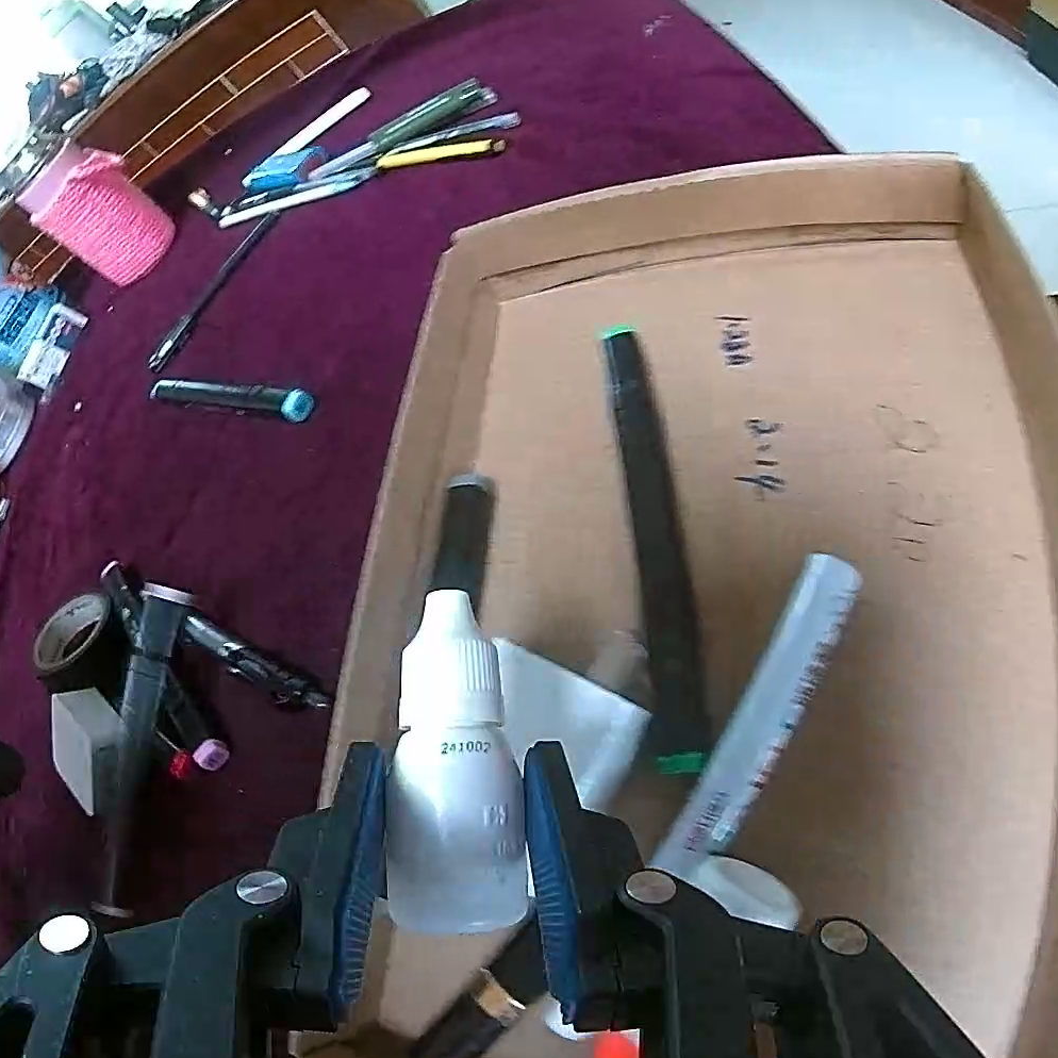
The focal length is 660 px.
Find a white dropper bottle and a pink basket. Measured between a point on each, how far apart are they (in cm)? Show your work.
White dropper bottle: at (455, 784), depth ~ 11.5 cm
Pink basket: at (82, 199), depth ~ 39.9 cm
Difference in the image plane ~ 46.5 cm
Depth difference = 39.9 - 11.5 = 28.4 cm
Total distance = sqrt(difference in the image plane**2 + depth difference**2) = sqrt(46.5**2 + 28.4**2) = 54.5 cm
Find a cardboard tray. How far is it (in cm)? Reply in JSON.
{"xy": [852, 324], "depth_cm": 17.2}
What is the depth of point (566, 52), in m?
0.319
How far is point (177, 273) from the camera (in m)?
0.452
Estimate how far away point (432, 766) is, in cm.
11.7
